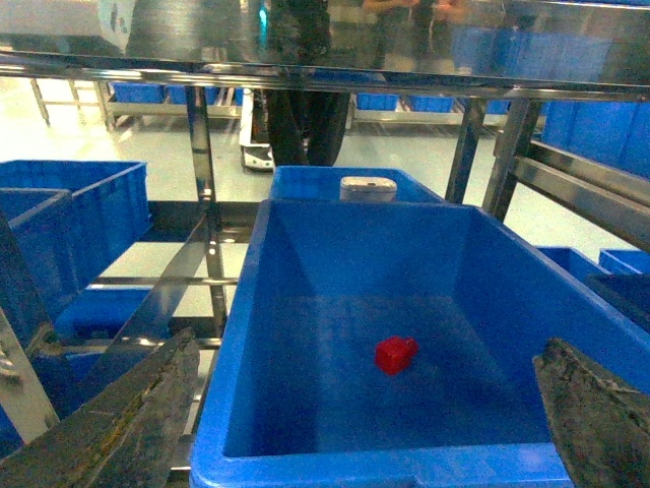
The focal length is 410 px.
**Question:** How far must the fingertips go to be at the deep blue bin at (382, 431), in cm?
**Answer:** 40.2 cm, roughly.

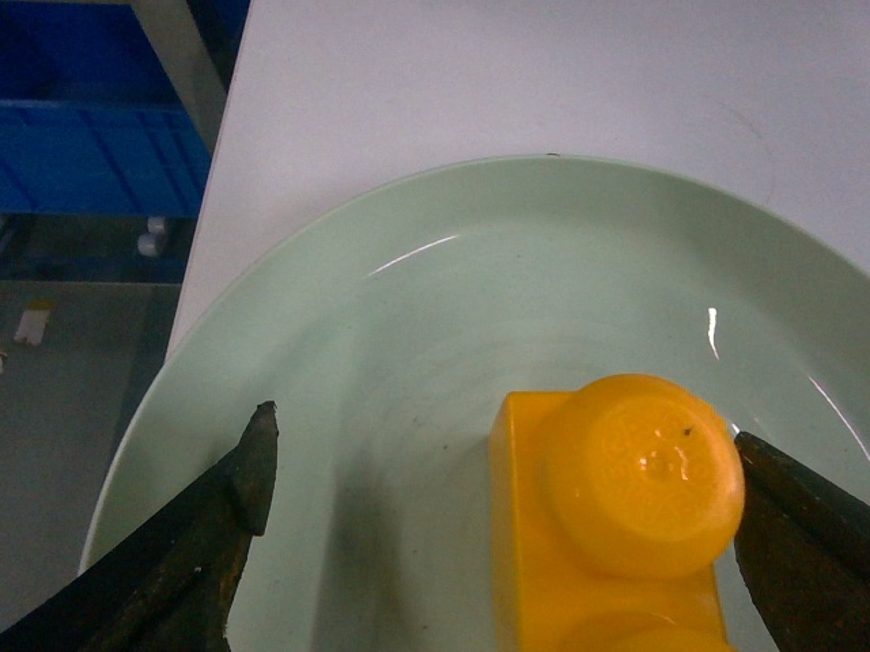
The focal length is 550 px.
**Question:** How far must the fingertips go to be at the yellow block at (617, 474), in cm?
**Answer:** 3.7 cm, roughly.

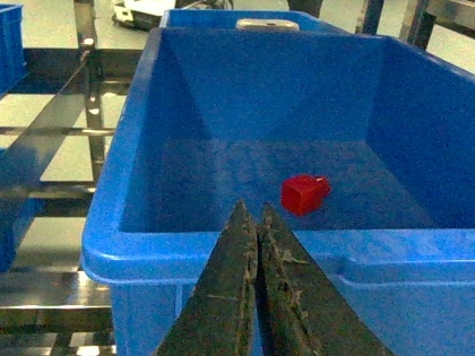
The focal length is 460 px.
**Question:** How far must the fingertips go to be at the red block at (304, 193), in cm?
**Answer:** 42.2 cm, roughly.

